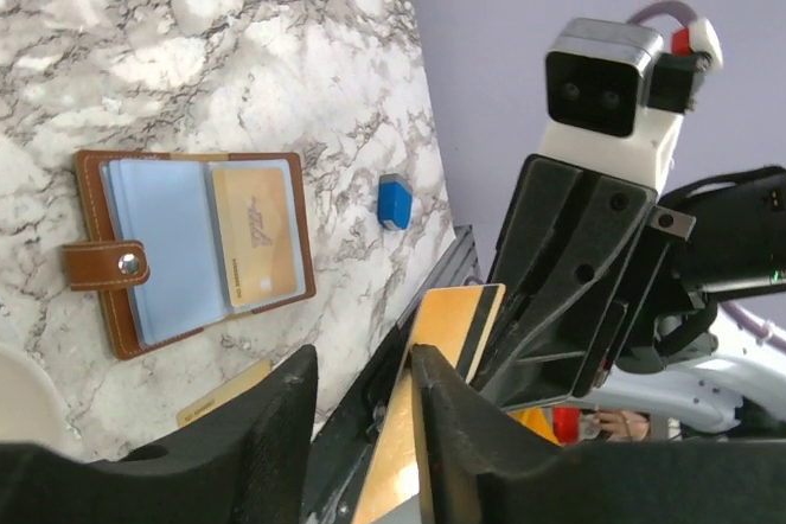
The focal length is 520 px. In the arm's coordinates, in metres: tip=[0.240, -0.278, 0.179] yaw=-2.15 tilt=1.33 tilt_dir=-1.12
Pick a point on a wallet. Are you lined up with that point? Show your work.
Wallet: pixel (193, 257)
Where the gripper would land if lowered straight down: (19, 352)
Gap right in the picture ≈ 0.083 m
Gap up in the picture ≈ 0.053 m
Picture right, in the arm's axes = (cos(yaw), sin(yaw)) = (cos(-2.15), sin(-2.15)) = (-0.547, -0.837)
Picture up, in the arm's axes = (-sin(yaw), cos(yaw)) = (0.837, -0.547)
Move = gap right × picture right + gap up × picture up = 0.083 × (-0.547, -0.837) + 0.053 × (0.837, -0.547) = (-0.001, -0.098) m
Target = tip + move = (0.240, -0.278) + (-0.001, -0.098) = (0.239, -0.376) m
Length of the move = √((-0.001)² + (-0.098)²) = 0.098 m
Lined up (within 0.02 m)? 0.098 ≥ 0.02, so no
